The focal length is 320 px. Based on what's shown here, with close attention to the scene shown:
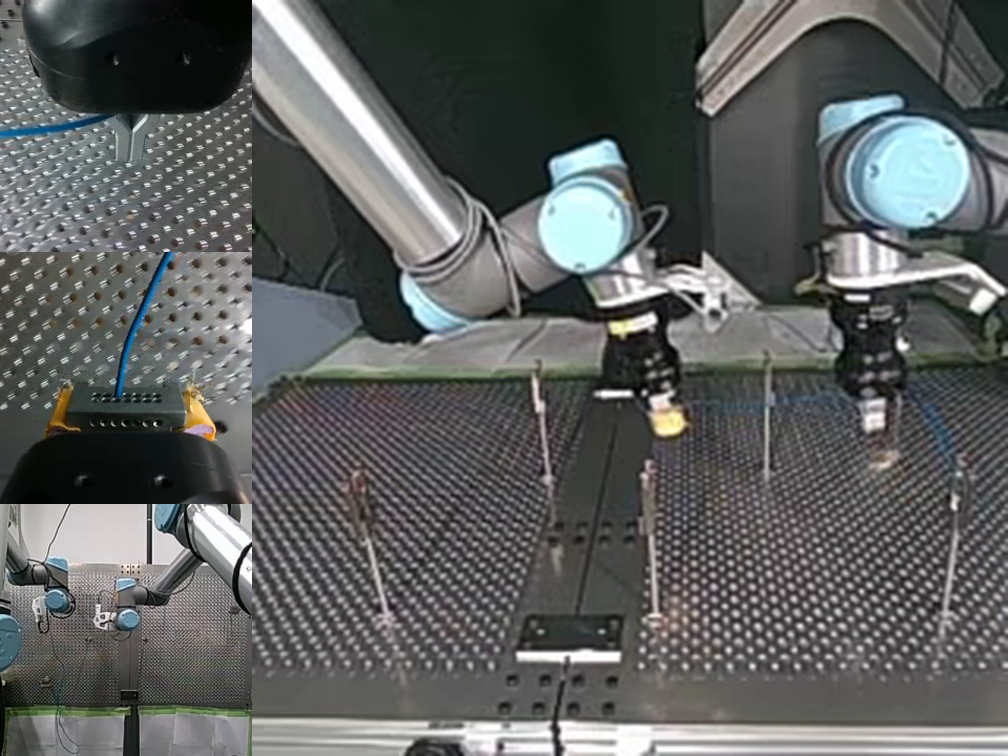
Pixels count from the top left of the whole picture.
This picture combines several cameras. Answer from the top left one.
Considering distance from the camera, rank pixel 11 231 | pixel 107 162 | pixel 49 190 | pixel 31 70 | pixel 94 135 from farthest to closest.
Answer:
pixel 31 70, pixel 94 135, pixel 107 162, pixel 49 190, pixel 11 231

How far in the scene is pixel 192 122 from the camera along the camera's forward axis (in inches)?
13.94

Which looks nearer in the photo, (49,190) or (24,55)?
(49,190)

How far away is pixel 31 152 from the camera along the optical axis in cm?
32.2

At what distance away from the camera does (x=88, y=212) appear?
0.286 metres

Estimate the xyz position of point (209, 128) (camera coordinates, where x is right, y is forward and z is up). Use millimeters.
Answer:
(89, 350, -3)

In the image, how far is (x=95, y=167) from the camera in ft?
1.029

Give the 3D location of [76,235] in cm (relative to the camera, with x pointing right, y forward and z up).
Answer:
(-4.3, 27.3, -9.5)

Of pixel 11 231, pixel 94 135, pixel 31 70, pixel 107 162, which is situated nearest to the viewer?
pixel 11 231

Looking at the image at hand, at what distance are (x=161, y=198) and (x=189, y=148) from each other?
65 mm

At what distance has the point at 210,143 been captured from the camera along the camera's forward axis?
338mm

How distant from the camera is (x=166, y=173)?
0.313 m

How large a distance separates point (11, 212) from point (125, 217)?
0.337 feet

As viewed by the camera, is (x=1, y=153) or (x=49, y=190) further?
(x=1, y=153)

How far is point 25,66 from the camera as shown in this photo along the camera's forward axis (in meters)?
0.407

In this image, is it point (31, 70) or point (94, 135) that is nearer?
point (94, 135)

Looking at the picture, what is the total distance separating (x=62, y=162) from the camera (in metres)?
0.316

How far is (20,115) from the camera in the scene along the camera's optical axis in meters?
0.356

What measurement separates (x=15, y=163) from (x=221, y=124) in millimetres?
222

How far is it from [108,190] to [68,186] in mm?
38

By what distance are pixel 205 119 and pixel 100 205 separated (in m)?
0.152

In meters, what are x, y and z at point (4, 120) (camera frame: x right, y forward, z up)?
(-0.135, 0.349, 0.007)

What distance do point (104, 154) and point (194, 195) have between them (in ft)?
0.314
